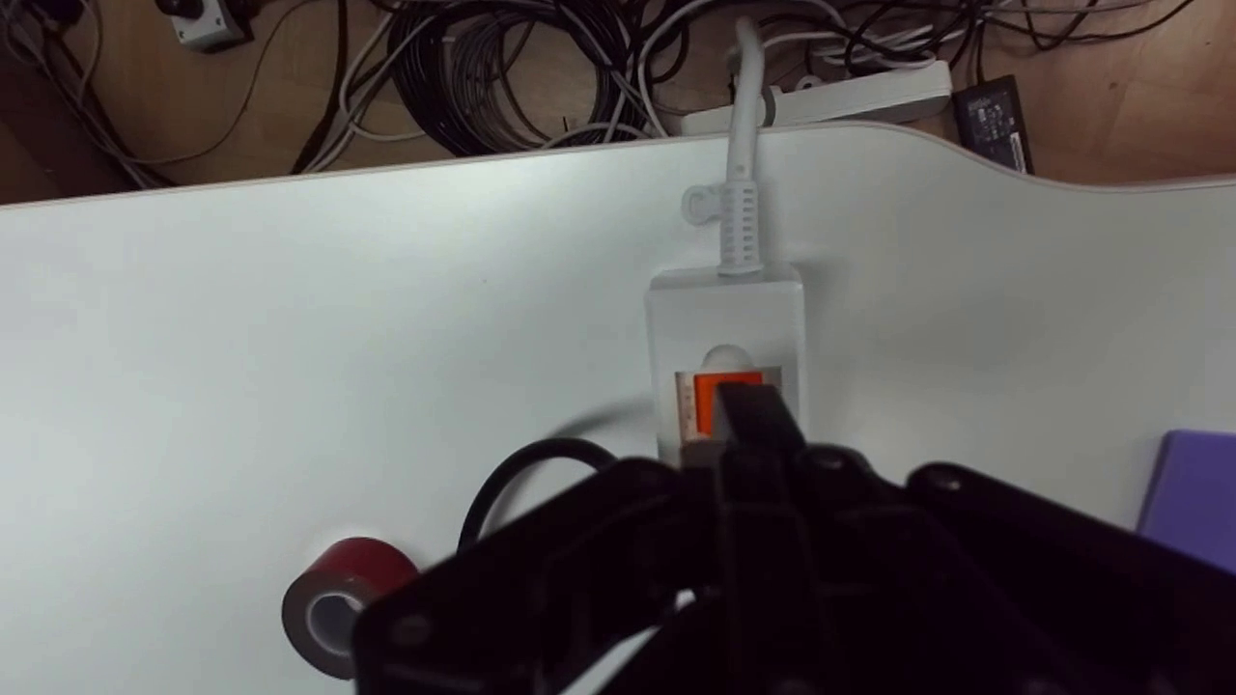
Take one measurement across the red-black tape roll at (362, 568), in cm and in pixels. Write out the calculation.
Physical size ≈ 5.4 cm
Opposite edges: (305, 659), (377, 540)
Apparent size = sqrt((377 - 305)^2 + (659 - 540)^2) = 139 px
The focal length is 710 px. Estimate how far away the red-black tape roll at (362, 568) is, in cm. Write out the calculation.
Distance from the camera = focal length * physical size / apparent size = 710 * 5.4 / 139 = 27.6 cm
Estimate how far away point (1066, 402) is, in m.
0.246
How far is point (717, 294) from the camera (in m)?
0.218
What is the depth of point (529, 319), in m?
0.265
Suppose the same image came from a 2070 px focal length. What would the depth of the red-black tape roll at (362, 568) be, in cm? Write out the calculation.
Distance from the camera = focal length * physical size / apparent size = 2070 * 5.4 / 139 = 80.4 cm
